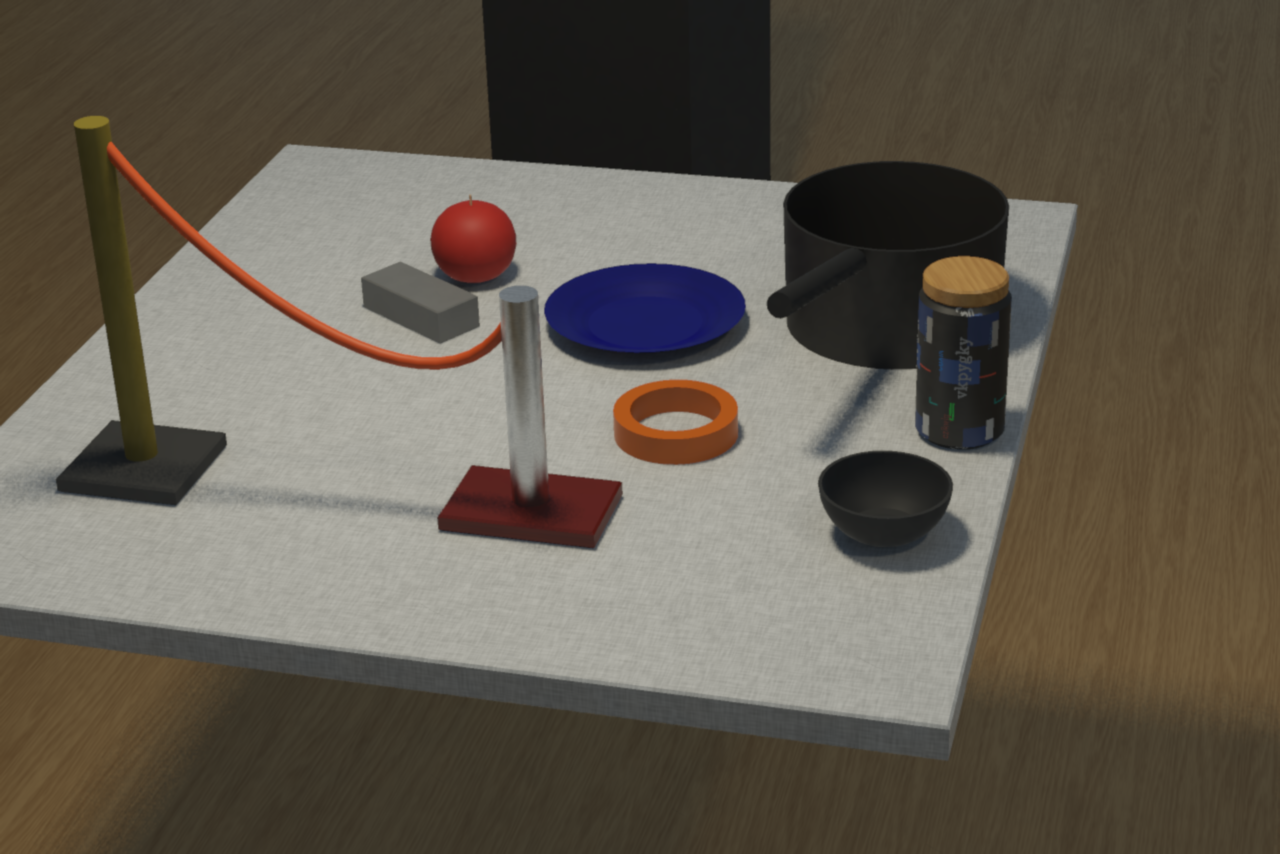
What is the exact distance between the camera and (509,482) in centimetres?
187.2

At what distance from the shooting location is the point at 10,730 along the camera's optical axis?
10.278ft

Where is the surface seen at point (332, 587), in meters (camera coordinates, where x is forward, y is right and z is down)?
(1.771, -0.232, 0.121)

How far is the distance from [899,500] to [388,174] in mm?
851

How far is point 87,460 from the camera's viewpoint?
1923 mm

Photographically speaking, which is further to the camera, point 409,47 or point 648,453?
point 409,47

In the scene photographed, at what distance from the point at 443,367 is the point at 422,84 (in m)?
3.501

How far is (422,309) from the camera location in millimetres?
2122

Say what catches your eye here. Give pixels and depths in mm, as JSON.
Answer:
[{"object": "bowl", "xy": [885, 496], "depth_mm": 1843}, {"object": "pot", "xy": [878, 279], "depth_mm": 2011}]

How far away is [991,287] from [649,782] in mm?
1296

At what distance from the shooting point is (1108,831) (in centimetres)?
288.3

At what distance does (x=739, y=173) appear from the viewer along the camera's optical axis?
3.973 meters

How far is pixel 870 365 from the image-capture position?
6.744 ft

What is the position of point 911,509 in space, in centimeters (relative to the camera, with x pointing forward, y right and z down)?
(183.2, 21.2, 6.4)

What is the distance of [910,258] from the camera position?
1998mm

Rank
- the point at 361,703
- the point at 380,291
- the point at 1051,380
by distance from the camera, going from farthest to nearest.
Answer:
the point at 1051,380
the point at 361,703
the point at 380,291

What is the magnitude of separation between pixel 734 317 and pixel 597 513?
1.154 feet

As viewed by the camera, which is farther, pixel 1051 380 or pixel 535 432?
pixel 1051 380
